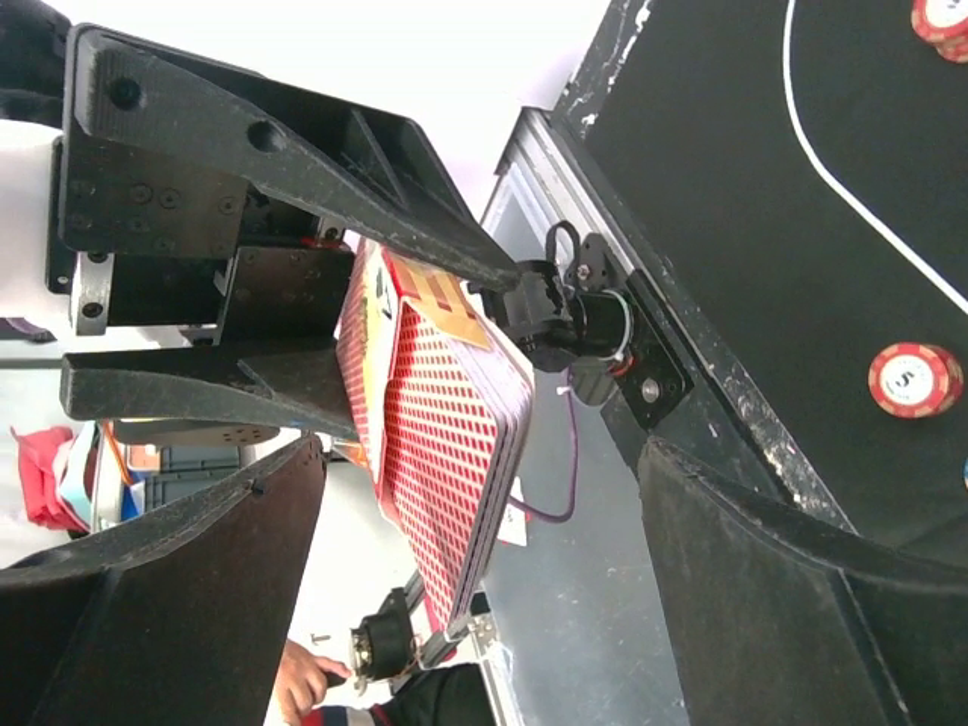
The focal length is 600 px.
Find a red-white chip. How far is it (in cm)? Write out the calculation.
Position in the image: (915, 381)
Endpoints: (915, 344), (915, 416)
Size in the image = 416 - 344 = 72 px
Physical size ≈ 3.9 cm
Distance from the camera = focal length * physical size / size in the image = 600 * 3.9 / 72 = 32.5 cm
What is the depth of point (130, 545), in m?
0.078
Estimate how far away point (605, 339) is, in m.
0.529
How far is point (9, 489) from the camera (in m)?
2.280
